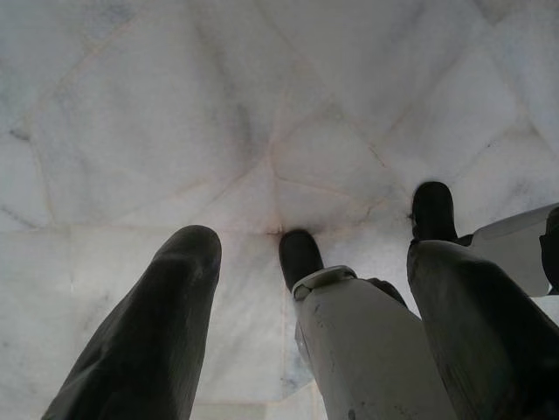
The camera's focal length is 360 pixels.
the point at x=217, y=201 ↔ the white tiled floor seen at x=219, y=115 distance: 14.9cm.
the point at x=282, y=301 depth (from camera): 64.1cm.
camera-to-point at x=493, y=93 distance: 62.6cm.
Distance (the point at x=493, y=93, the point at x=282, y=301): 53.4cm.
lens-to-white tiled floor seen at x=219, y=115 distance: 60.4cm.
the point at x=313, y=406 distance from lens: 66.1cm.
